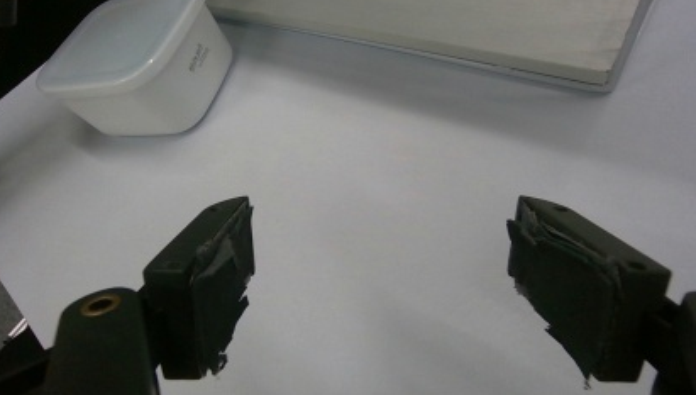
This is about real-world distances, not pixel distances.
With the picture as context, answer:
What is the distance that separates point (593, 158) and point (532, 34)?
0.286ft

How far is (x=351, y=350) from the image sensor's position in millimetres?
176

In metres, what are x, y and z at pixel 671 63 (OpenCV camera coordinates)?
(0.178, -0.074, 0.200)

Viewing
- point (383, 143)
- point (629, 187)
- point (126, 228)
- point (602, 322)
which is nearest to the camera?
point (602, 322)

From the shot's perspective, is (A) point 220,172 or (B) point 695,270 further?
(A) point 220,172

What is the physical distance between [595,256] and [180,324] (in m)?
0.078

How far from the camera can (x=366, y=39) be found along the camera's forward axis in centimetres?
28.0

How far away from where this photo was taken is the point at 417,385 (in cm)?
16.1

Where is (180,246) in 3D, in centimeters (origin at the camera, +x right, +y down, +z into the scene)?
(-3.3, 1.0, 7.3)

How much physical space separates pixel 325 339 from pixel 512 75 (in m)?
0.190

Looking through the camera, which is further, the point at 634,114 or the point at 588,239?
the point at 634,114

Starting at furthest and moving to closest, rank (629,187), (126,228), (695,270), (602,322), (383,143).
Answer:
(126,228)
(383,143)
(629,187)
(695,270)
(602,322)

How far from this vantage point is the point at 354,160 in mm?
233

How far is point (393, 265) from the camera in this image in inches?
7.52

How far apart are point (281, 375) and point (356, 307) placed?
4.9 centimetres

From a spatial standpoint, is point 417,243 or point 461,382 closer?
point 461,382

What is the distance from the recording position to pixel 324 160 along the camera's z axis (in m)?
0.240

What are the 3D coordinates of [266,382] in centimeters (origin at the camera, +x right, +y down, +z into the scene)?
(-4.0, 9.1, 18.1)

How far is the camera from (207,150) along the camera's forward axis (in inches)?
11.00

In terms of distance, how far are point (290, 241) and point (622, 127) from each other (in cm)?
19.0

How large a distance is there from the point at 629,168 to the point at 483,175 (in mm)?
68

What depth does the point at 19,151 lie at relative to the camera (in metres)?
0.358

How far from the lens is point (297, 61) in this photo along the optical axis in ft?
0.984
